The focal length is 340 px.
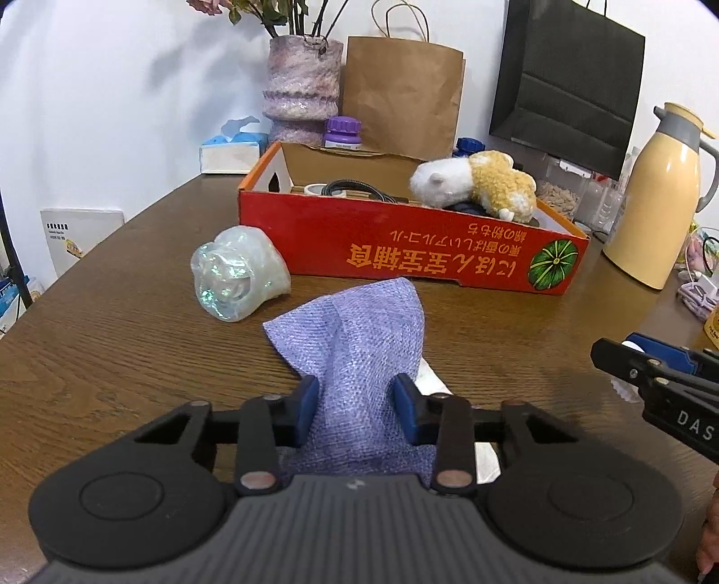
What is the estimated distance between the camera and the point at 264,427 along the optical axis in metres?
0.080

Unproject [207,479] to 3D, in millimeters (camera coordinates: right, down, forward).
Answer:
(-30, 36, 55)

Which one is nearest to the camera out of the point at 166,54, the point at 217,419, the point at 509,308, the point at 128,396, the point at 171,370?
the point at 217,419

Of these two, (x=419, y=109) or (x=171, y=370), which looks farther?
(x=419, y=109)

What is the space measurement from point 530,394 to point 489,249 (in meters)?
0.131

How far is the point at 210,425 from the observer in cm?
8.4

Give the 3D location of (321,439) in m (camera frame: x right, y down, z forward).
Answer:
(-0.014, 0.056, 0.127)

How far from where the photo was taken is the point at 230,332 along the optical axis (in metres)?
0.211

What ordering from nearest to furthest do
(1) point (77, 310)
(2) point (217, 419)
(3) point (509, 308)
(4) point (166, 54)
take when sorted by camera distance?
(2) point (217, 419)
(1) point (77, 310)
(3) point (509, 308)
(4) point (166, 54)

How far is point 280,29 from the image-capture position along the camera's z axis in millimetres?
433

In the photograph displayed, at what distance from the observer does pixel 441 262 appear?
0.911 feet

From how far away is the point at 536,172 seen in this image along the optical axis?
0.541m

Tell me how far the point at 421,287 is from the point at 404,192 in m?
0.233

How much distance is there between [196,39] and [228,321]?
2.207ft

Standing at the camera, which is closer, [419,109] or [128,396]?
[128,396]

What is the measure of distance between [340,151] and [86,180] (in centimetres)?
78.3

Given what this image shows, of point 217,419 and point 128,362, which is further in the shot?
point 128,362

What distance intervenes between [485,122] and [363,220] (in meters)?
0.500

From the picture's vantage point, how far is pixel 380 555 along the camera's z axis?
40 mm

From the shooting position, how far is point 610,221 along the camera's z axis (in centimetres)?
61.9

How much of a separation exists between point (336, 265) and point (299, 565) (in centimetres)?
24.4

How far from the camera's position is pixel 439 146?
536mm

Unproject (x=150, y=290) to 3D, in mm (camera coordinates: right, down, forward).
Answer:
(-166, -8, 233)
